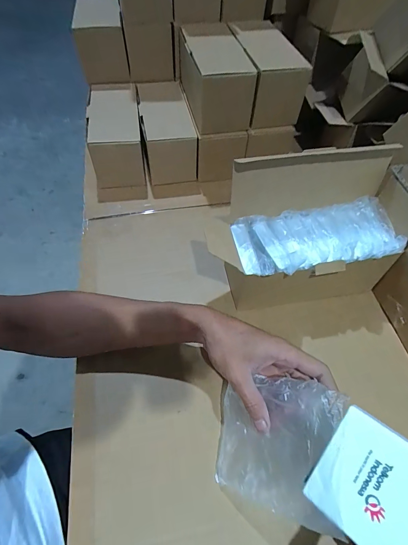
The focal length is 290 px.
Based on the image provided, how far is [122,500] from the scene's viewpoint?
30.3 cm

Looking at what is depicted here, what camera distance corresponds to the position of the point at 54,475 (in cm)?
37.6

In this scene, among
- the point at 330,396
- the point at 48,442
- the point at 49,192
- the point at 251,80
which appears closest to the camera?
the point at 330,396

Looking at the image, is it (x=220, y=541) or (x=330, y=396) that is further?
(x=220, y=541)

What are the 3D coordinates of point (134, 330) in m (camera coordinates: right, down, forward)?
(-0.082, 0.068, 0.346)

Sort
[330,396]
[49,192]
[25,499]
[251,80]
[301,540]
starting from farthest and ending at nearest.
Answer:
[49,192]
[251,80]
[25,499]
[301,540]
[330,396]

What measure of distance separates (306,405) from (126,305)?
22.0 cm

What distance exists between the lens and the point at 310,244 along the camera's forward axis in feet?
1.25

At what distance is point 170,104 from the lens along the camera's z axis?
60.3 cm

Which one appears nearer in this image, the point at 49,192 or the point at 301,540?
the point at 301,540

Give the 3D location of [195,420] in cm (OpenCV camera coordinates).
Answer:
(-1.1, 17.5, 34.7)

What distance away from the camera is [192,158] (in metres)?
0.56

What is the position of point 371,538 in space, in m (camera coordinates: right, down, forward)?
(0.124, 0.196, 0.217)

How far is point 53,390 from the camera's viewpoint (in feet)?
3.64

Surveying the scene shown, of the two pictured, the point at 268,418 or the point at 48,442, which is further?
the point at 48,442

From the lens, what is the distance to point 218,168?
1.915 feet

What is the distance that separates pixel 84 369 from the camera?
0.38 meters

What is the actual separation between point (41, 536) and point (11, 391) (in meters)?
0.92

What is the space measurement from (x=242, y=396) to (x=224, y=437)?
0.211 ft

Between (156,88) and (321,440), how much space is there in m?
0.70

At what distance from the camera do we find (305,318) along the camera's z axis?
1.401ft

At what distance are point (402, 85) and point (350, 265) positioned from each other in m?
0.30

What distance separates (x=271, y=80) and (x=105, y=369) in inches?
20.26
